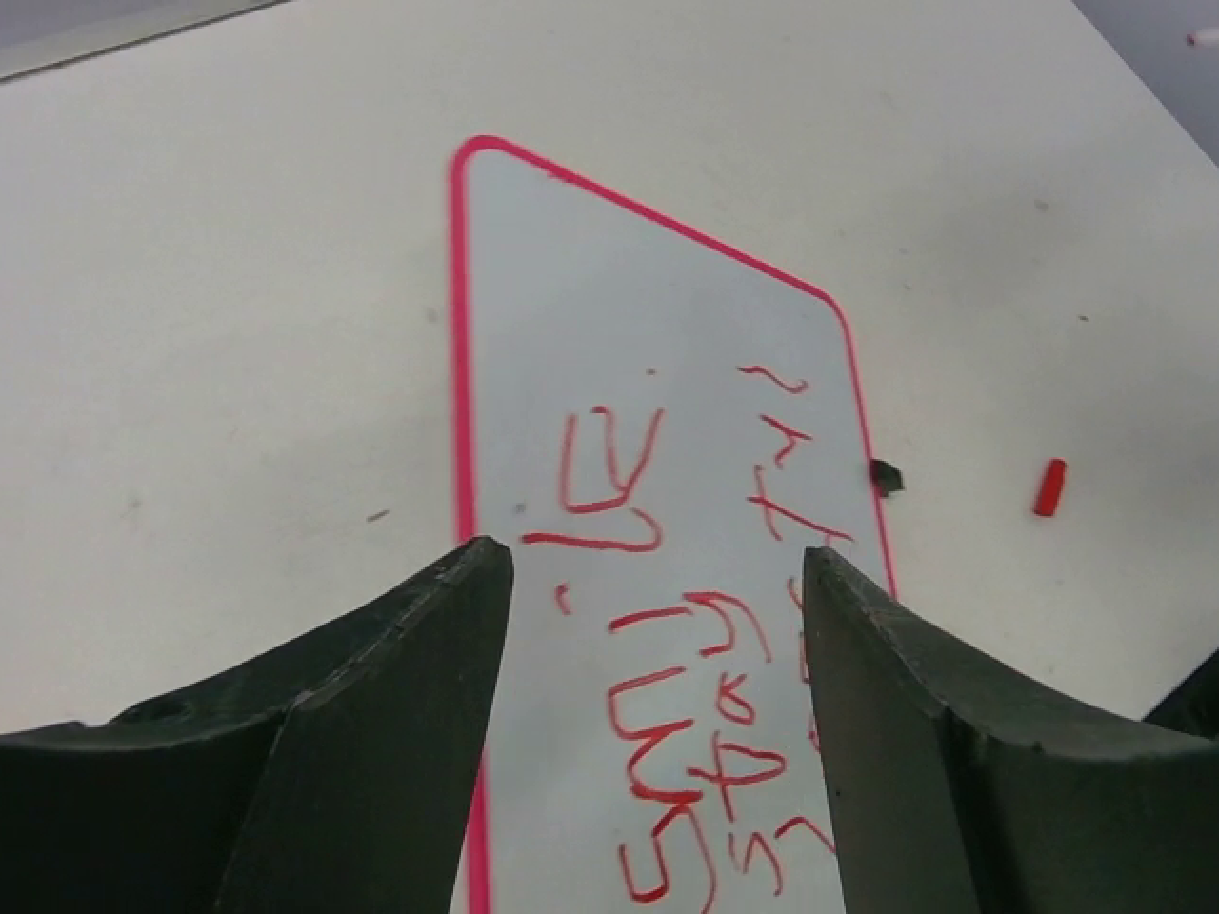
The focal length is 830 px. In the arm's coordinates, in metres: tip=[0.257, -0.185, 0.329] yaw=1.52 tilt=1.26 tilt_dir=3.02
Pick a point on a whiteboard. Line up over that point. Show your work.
Whiteboard: at (663, 438)
Spot straight below the gripper: (572, 671)
Offset right in the picture ≈ 0.037 m
Offset up in the picture ≈ 0.105 m
Picture right, in the arm's axes = (cos(yaw), sin(yaw)) = (cos(1.52), sin(1.52)) = (0.051, 0.999)
Picture up, in the arm's axes = (-sin(yaw), cos(yaw)) = (-0.999, 0.051)
Move = offset right * picture right + offset up * picture up = 0.037 * (0.051, 0.999) + 0.105 * (-0.999, 0.051) = (-0.103, 0.042) m
New position = tip + move = (0.257, -0.185) + (-0.103, 0.042) = (0.154, -0.143) m
Length of the move = sqrt((-0.103)^2 + 0.042^2) = 0.111 m
Lined up to begin with (within 0.02 m)? 0.111 >= 0.02, so no
